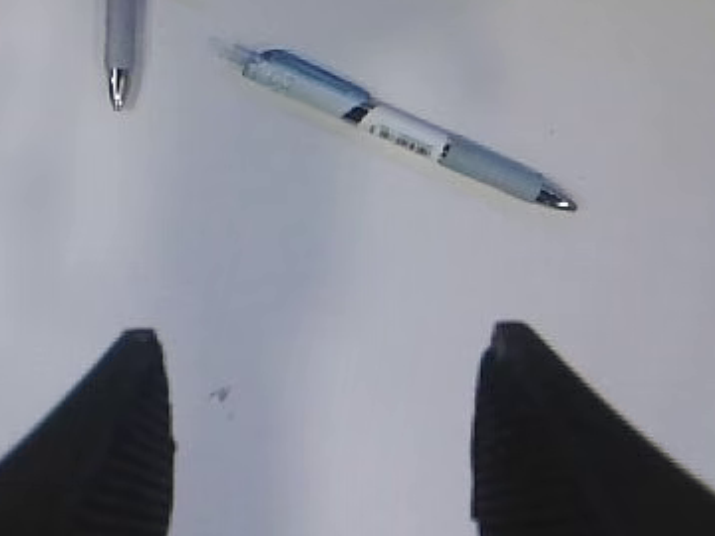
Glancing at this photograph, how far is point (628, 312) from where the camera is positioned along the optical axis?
1.261 ft

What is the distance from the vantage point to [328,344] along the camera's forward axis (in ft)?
1.256

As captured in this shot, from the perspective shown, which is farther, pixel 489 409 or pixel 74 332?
pixel 74 332

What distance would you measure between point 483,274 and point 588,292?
4.1cm

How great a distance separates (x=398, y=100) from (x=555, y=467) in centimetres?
29.9

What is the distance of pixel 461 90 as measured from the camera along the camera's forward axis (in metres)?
0.379

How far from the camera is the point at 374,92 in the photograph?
37.8 cm

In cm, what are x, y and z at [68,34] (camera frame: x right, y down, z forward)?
(-11.4, -9.1, 37.3)

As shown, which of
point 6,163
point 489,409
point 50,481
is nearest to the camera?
point 50,481

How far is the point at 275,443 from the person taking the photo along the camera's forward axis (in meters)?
0.385

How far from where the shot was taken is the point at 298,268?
0.381m

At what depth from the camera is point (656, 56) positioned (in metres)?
0.380

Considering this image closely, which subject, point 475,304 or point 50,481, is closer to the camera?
point 50,481

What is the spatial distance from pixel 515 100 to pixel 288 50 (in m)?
0.091

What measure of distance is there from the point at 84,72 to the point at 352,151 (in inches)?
4.33

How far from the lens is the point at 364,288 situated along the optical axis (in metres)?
0.382

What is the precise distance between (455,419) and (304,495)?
0.211 feet

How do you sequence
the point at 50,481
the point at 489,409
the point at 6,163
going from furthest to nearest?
the point at 6,163, the point at 489,409, the point at 50,481

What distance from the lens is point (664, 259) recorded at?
384mm

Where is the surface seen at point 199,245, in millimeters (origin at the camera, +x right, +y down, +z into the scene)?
(-62, -9, 379)

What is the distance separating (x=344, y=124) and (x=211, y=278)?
0.080 meters

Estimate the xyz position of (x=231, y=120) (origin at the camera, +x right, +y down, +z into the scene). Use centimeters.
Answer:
(-4.9, -5.8, 37.7)
